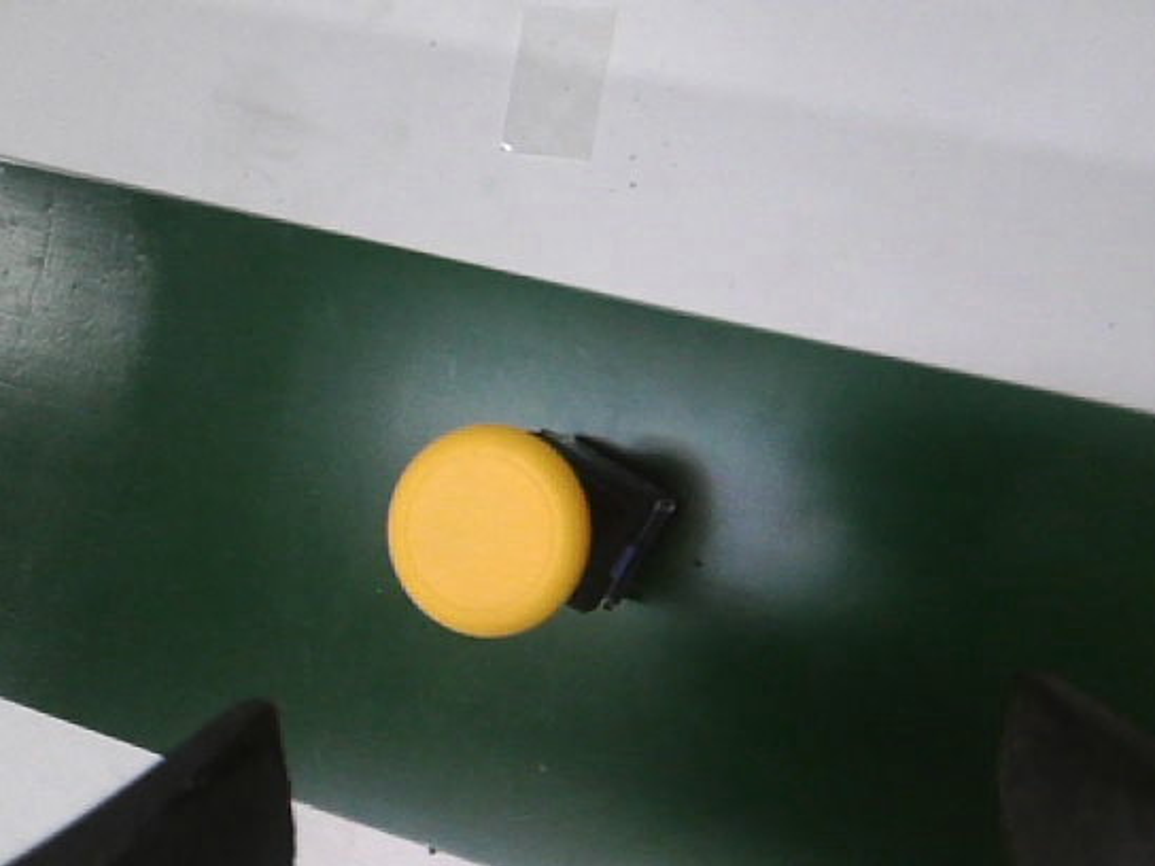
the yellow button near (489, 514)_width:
0.037m
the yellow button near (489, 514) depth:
0.183m
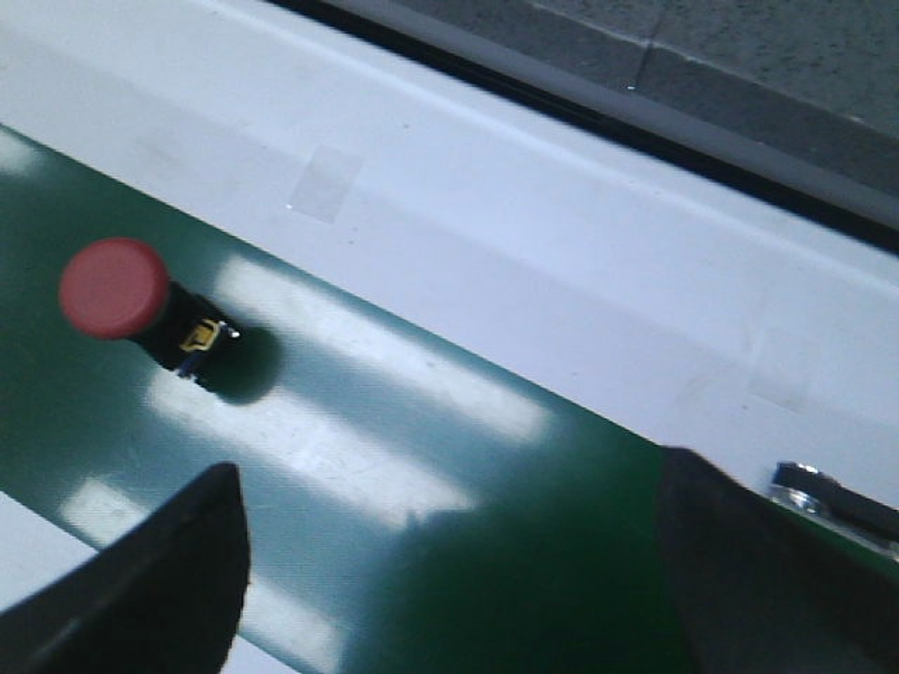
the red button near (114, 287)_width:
0.033m
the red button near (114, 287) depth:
0.216m
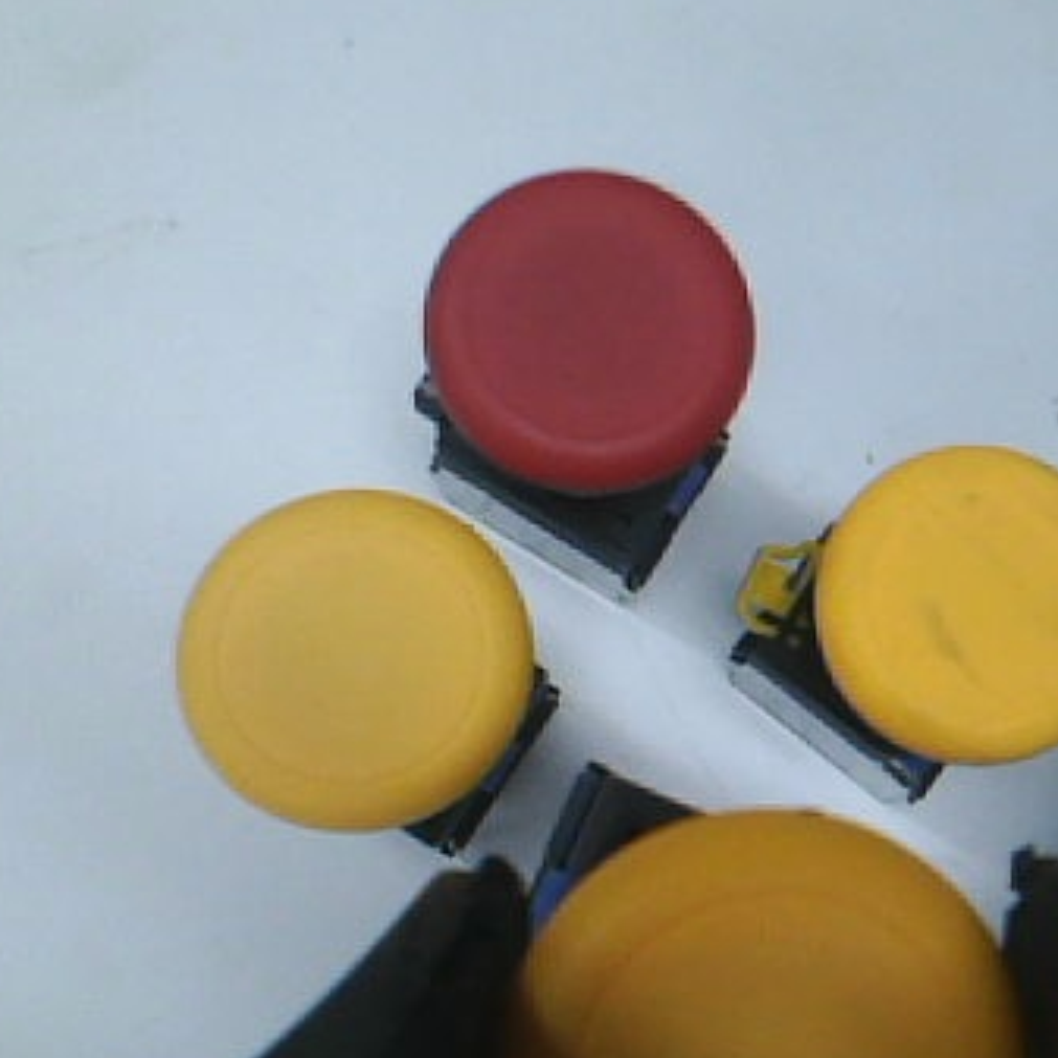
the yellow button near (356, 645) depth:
0.169m
